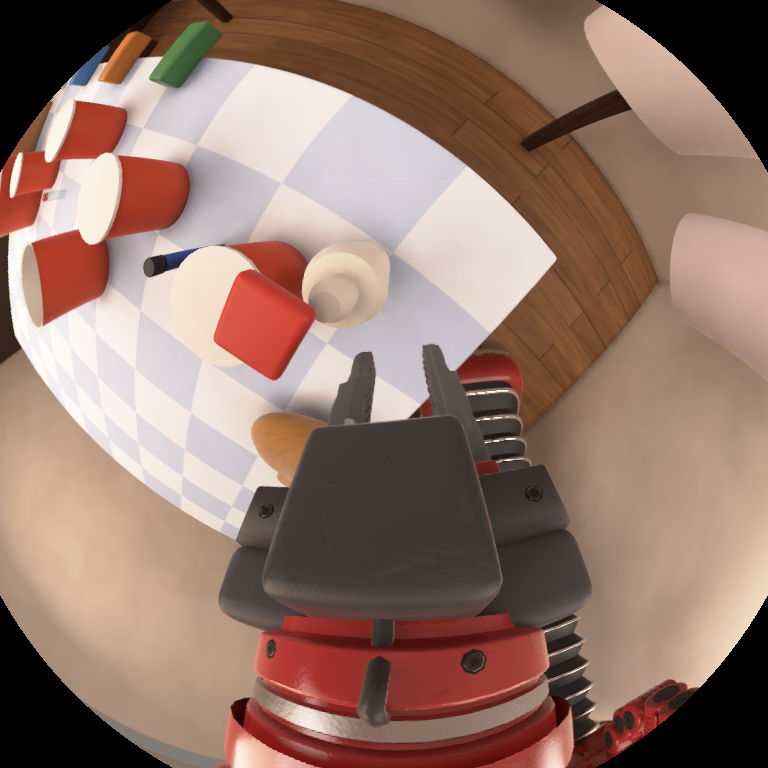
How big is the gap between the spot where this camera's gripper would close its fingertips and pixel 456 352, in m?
0.243

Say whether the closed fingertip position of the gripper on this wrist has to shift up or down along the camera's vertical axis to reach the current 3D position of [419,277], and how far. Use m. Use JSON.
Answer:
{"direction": "up", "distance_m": 0.127}

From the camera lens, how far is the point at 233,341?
0.414 feet

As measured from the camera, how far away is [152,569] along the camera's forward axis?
90.4cm

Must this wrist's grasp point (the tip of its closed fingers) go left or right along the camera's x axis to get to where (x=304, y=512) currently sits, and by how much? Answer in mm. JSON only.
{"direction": "left", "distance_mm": 21}

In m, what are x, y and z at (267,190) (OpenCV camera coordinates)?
(-0.158, -0.262, 0.266)

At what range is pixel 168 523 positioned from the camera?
1.210 metres

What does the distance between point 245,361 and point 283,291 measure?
0.147ft

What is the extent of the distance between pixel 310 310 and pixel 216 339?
0.058m

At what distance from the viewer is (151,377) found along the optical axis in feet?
1.406

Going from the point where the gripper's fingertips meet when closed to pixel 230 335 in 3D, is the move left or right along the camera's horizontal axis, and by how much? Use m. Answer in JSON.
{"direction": "left", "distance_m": 0.092}

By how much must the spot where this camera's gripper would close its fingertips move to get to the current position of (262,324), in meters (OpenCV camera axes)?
(-0.070, -0.015, -0.047)

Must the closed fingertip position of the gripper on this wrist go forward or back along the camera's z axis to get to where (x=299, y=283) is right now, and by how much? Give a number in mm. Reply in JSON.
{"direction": "forward", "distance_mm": 123}

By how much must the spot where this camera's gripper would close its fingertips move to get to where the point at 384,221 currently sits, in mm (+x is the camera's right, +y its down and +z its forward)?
(-9, -192, 126)

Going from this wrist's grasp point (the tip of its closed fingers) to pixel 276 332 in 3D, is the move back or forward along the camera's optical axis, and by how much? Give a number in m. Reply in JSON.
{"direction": "back", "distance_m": 0.044}

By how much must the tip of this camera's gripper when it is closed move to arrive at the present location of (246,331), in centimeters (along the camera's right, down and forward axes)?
(-8.1, -1.2, -4.5)

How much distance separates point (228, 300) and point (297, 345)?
4.5 centimetres

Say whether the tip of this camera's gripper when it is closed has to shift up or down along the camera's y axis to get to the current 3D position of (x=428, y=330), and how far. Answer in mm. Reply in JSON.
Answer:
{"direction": "up", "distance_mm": 61}

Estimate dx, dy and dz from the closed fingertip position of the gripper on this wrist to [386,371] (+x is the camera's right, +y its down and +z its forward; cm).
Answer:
(-0.5, -0.4, 23.9)

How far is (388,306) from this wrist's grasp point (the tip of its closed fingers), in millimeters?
208
